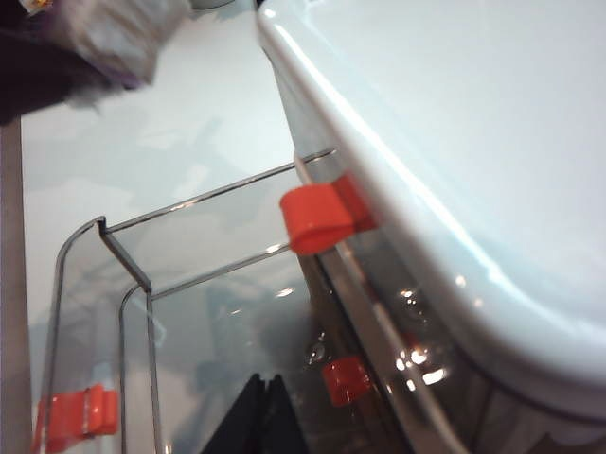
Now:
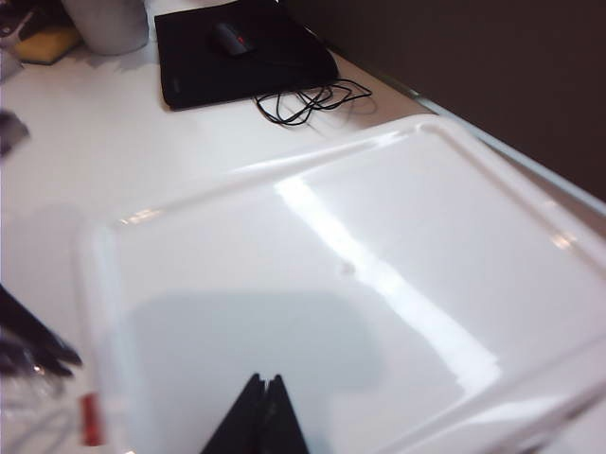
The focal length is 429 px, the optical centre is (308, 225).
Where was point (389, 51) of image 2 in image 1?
out of view
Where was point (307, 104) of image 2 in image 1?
hidden
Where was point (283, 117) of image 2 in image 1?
hidden
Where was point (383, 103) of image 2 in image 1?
hidden
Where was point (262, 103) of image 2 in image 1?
hidden
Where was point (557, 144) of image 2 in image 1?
out of view
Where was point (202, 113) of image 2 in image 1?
hidden
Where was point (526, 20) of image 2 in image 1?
out of view
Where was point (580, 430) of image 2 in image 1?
out of view
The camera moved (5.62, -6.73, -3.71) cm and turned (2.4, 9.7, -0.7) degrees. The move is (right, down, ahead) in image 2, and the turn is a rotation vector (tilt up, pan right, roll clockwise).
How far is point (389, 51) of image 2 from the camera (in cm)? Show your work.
In image 1: out of view, so can't triangulate
Depth ≈ 68.2 cm
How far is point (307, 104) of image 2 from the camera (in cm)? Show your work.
In image 1: hidden, so can't triangulate
Depth ≈ 70.3 cm
